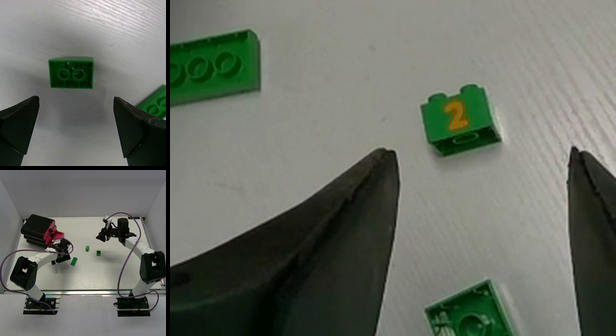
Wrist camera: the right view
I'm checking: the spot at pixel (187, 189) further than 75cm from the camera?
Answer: no
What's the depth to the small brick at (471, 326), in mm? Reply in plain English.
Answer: Seen from the camera, the small brick at (471, 326) lies at a depth of 294mm.
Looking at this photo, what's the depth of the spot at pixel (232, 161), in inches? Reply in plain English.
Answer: The distance from the camera to the spot at pixel (232, 161) is 14.3in.
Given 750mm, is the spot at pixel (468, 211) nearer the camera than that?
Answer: yes
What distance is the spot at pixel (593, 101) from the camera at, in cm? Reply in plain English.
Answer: The estimated depth of the spot at pixel (593, 101) from the camera is 31.4cm.
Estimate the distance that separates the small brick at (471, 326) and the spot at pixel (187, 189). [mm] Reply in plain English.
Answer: The distance of the small brick at (471, 326) from the spot at pixel (187, 189) is about 170mm.
